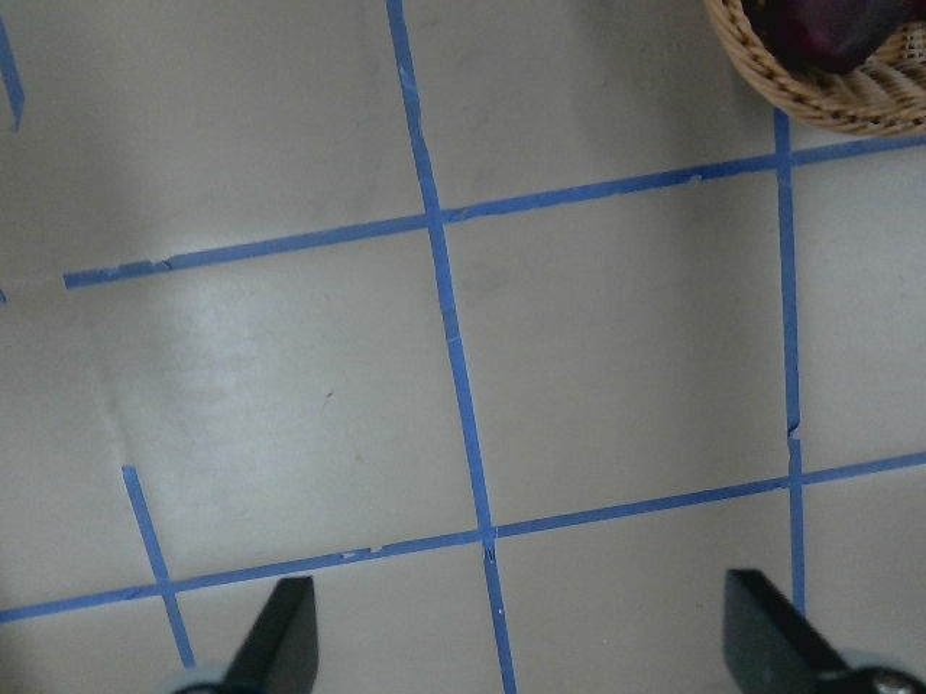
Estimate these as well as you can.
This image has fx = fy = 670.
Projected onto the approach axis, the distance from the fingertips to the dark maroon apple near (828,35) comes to 0.24m.
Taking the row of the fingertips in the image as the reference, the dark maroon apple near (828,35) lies above it.
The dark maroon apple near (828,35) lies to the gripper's right.
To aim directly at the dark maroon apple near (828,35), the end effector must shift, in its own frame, up.
